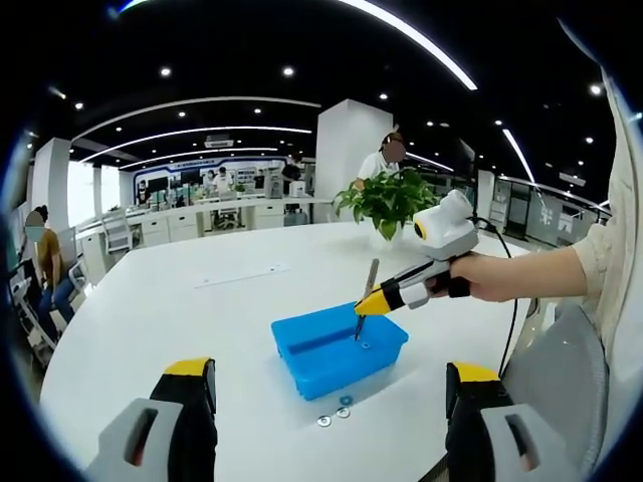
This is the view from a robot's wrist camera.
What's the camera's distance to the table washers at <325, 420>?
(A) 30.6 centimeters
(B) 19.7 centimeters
B
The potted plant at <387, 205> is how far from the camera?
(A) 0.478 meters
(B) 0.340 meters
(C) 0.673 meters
C
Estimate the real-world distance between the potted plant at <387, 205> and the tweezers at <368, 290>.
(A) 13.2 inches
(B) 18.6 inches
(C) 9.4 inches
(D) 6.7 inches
B
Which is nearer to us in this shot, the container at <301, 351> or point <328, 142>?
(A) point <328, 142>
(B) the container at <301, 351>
B
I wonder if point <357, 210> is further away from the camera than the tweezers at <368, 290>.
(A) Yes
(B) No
A
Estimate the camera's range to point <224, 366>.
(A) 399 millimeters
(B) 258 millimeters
B
